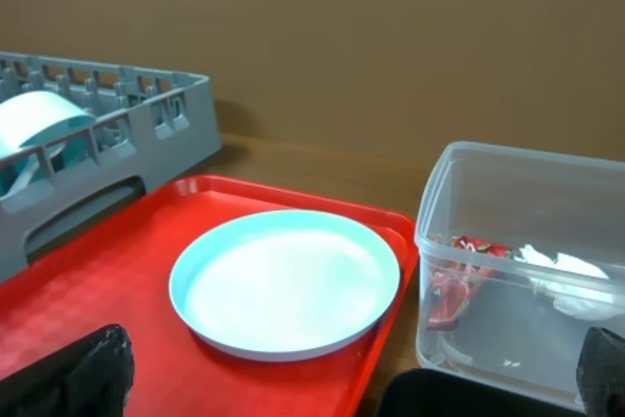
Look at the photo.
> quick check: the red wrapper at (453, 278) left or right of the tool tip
Right, judging by the image.
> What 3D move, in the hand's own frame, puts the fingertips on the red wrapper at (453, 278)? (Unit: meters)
In the end effector's own frame, reaching the red wrapper at (453, 278) takes a move of 0.058 m to the right, 0.102 m down and 0.160 m forward.
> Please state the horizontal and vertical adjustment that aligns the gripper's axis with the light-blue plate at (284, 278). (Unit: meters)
Shift 0.062 m to the left and 0.172 m down.
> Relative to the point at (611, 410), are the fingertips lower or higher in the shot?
In the shot, the fingertips appear higher than the point at (611, 410).
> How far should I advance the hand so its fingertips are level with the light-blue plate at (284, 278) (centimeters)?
That'd be 25.4 cm.
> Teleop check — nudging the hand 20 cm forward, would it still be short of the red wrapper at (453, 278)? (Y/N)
N
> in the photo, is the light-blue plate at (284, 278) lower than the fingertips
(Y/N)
N.
